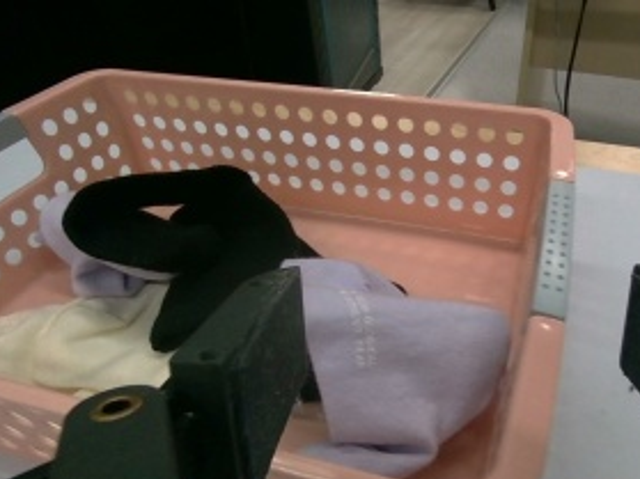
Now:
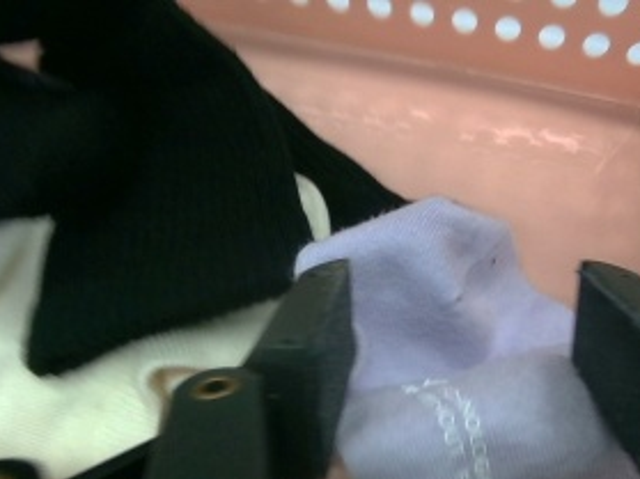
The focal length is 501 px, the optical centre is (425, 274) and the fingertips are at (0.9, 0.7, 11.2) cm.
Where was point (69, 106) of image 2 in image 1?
[194, 228]
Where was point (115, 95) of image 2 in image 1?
[217, 227]
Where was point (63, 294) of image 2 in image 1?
[177, 305]
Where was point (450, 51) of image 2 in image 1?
[401, 215]
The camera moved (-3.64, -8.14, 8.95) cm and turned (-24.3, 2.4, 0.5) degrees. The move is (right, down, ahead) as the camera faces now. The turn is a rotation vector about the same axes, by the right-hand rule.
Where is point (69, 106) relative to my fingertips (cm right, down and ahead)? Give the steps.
Match in image 1: (194, 228)
Lens distortion: small
With the camera's turn undone = (194, 228) rotated by (24.3, -2.4, -0.5) degrees = (130, -11)
Disparity in y = -11 - 106 = -117 px
Pixels from centre = -11 - 274 = -285 px
Depth = (focal length * move down - pixels from centre * move ahead) / disparity = (501 * (-8.14) - (-285) * 8.95) / (-117) = (-4078.14 - (-2550.75)) / (-117) = -1527.39 / (-117) = 13.1 cm
Right of the camera = (x - centre x) * depth / focal length = (69 - 425) * 13.1 / 501 = -9.3 cm
Down from the camera = (y - centre y) * depth / focal length = (106 - 274) * 13.1 / 501 = -4.4 cm
Offset = (right, down, depth) - fingertips = (-9.3, -4.4, 13.1) - (0.9, 0.7, 11.2) = (-10.2, -5.1, 1.9) cm
Between the fingers? no
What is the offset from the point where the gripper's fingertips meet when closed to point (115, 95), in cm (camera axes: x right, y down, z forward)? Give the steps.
Match in image 1: (217, 227)
Lens distortion: small
With the camera's turn undone = (217, 227) rotated by (24.3, -2.4, -0.5) degrees = (157, -13)
Disparity in y = -13 - 95 = -108 px
Pixels from centre = -13 - 274 = -287 px
Depth = (focal length * move down - pixels from centre * move ahead) / disparity = (501 * (-8.14) - (-287) * 8.95) / (-108) = (-4078.14 - (-2568.65)) / (-108) = -1509.49 / (-108) = 14.0 cm
Right of the camera ~ -8.8 cm
Down from the camera ~ -5.1 cm
Offset = (right, down, depth) - fingertips = (-8.8, -5.1, 14.0) - (0.9, 0.7, 11.2) = (-9.7, -5.8, 2.8) cm
Between the fingers? no
